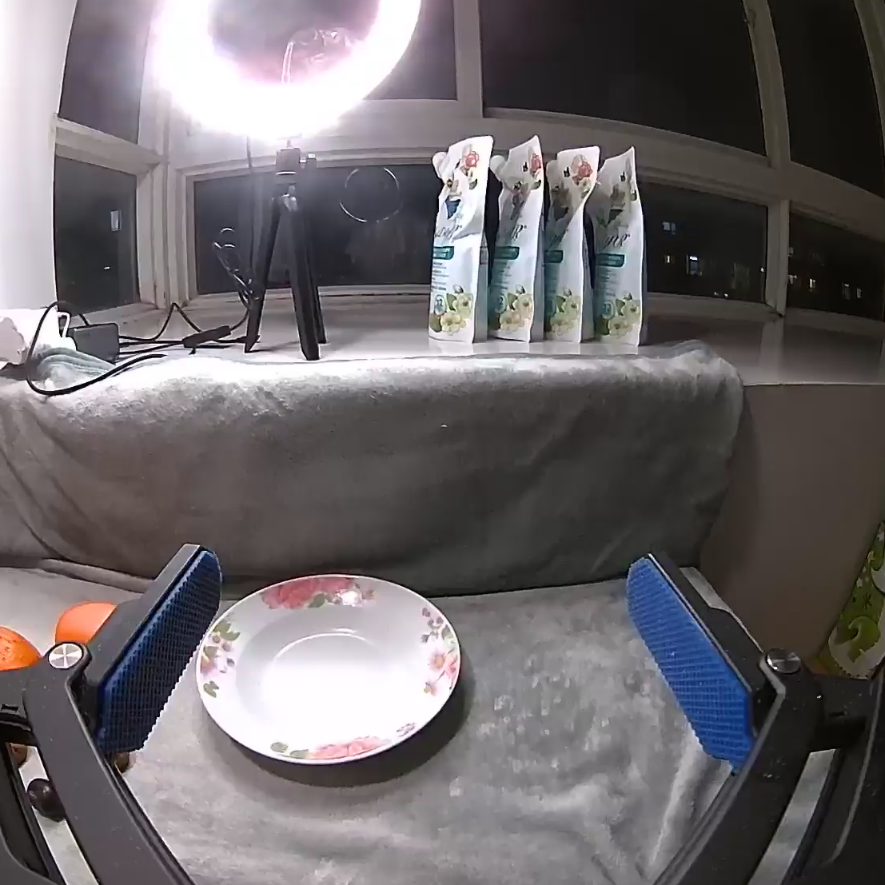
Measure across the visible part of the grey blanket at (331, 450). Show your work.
Actual span ≈ 17.0 cm
Edge pixels: (330, 360), (334, 571)
Span in pixels = √((334 − 330)² + (571 − 360)²) = 211 px
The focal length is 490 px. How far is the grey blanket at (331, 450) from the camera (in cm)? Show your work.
Distance from the camera = focal length × actual span / span in pixels = 490 × 17.0 / 211 = 39.5 cm
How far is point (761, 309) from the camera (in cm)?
110.2
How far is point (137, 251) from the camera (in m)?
0.96
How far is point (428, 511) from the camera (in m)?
0.38
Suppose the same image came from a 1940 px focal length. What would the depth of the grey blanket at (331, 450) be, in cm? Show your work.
Distance from the camera = focal length × actual span / span in pixels = 1940 × 17.0 / 211 = 156.3 cm
